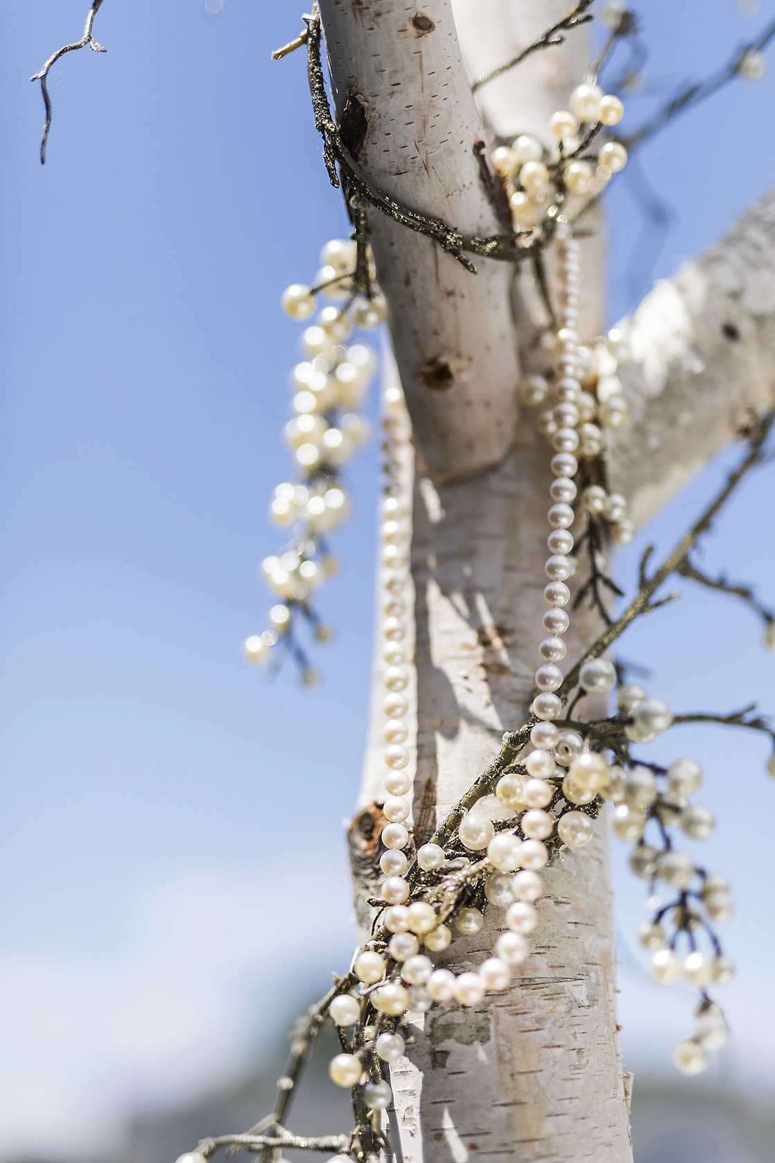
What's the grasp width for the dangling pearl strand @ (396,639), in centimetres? roughly 0.9cm
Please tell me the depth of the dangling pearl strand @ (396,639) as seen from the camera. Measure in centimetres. roughly 30.8cm
